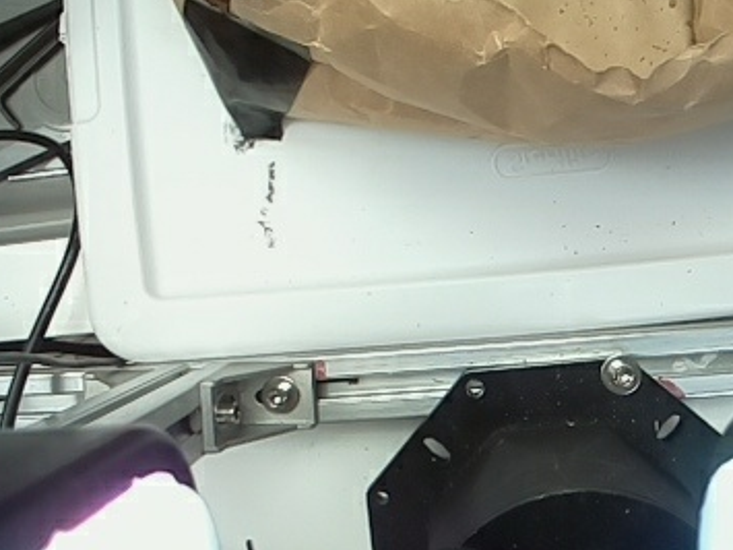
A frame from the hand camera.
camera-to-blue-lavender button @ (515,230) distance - No blue-lavender button visible.
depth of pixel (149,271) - 31.3 cm.
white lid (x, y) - (533,224)
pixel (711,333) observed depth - 26.6 cm.
